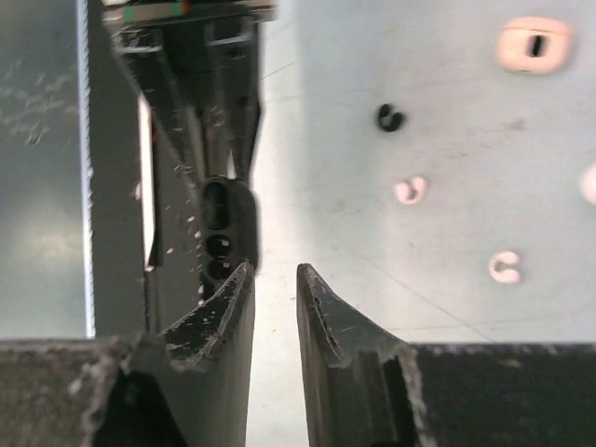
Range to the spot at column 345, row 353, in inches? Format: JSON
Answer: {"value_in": 2.8}
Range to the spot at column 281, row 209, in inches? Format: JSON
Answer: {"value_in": 15.2}
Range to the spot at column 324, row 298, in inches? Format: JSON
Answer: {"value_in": 4.2}
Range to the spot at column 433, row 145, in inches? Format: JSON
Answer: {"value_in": 14.6}
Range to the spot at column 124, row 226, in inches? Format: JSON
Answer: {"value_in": 15.8}
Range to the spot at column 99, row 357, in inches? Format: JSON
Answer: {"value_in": 1.3}
